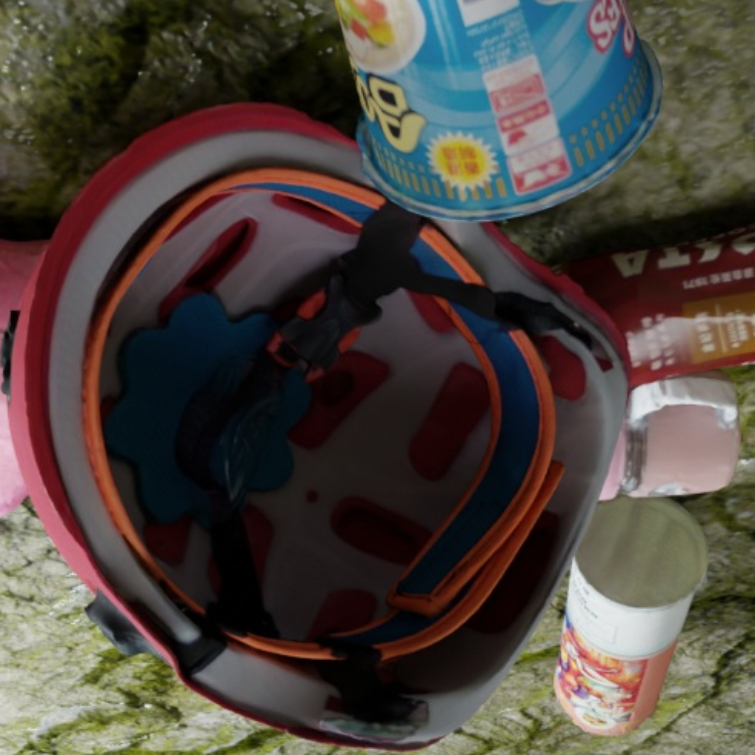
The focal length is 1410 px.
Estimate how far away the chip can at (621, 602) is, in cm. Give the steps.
Edge pixels: (670, 499), (582, 730)
Physical size across the line of sight ≈ 14.8 cm
Size in the image = √((670 - 582)² + (730 - 499)²) = 247 px
Distance = focal length × physical size / size in the image = 1410 × 14.8 / 247 = 84.5 cm
